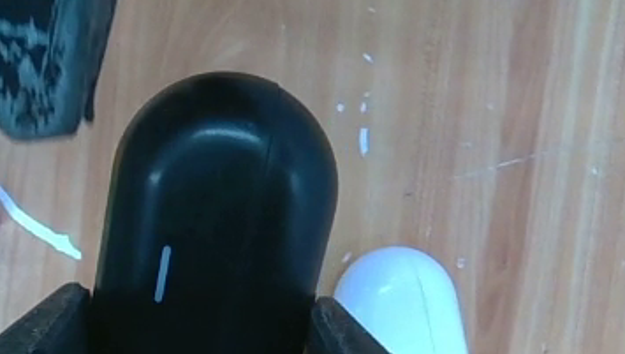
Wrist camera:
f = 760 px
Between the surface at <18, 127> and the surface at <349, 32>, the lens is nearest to the surface at <18, 127>.
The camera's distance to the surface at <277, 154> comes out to 12 cm.
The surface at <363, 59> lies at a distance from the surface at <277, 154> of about 13 cm.
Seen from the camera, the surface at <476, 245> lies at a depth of 26 cm.
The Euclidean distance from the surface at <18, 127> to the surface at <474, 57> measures 19 cm.
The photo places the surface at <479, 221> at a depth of 26 cm.
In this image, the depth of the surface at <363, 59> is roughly 25 cm.
